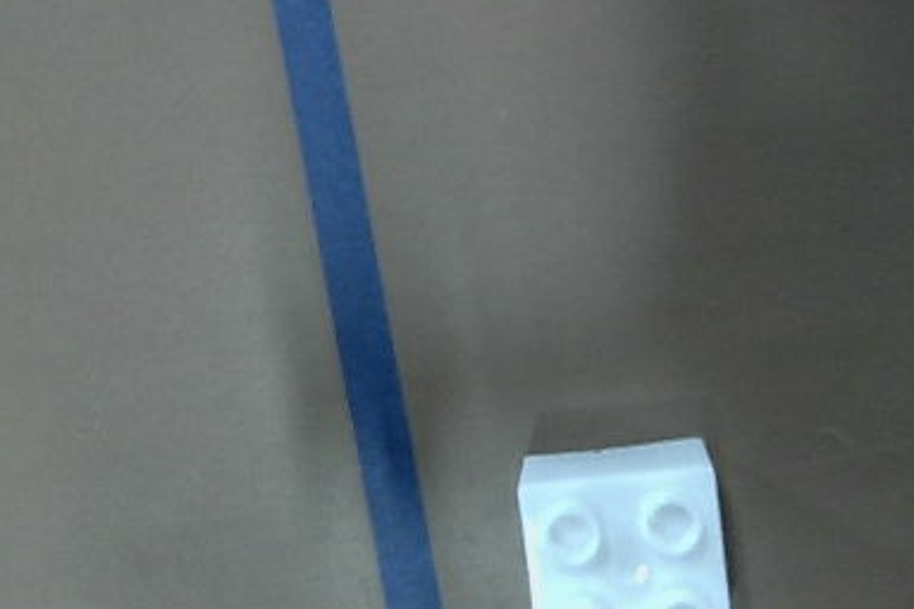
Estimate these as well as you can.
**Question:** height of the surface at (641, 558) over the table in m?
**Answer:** Approximately 0.018 meters.

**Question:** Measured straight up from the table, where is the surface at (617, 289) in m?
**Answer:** Approximately 0.000 meters.

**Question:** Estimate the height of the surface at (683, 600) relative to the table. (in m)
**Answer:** Approximately 0.022 meters.

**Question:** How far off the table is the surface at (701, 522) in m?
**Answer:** Approximately 0.022 meters.

